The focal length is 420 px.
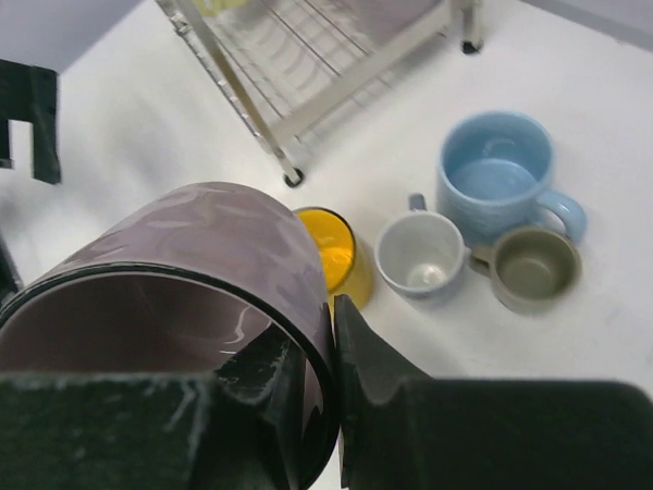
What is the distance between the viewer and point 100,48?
2.445 ft

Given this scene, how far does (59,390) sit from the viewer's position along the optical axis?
1.34 inches

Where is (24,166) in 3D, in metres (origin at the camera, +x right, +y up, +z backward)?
(-0.488, 0.127, -0.677)

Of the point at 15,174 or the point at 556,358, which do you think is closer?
the point at 556,358

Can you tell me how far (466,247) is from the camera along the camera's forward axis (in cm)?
39.7

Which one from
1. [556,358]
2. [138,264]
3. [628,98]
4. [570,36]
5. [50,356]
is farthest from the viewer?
[570,36]

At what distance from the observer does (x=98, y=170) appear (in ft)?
2.03

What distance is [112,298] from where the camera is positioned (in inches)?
5.36

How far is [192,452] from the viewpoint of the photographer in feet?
0.11

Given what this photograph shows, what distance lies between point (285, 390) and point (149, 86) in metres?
0.70

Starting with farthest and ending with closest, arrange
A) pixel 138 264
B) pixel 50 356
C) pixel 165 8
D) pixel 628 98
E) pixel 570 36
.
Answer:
pixel 165 8 → pixel 570 36 → pixel 628 98 → pixel 50 356 → pixel 138 264

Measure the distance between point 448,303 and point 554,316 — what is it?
0.290 feet

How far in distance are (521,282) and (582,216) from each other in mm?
80

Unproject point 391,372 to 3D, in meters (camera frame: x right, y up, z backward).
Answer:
(0.012, -0.025, -0.081)

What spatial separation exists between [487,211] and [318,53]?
356mm

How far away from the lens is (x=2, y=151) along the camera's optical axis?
38.3cm

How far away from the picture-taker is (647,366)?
12.89 inches

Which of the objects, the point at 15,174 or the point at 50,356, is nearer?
the point at 50,356

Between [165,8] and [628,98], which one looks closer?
[628,98]

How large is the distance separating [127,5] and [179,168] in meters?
0.48

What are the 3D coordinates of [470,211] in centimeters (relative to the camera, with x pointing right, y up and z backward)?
(11.9, 2.7, -34.9)

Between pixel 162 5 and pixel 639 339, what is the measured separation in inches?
28.47

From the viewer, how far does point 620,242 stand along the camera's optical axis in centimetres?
36.9
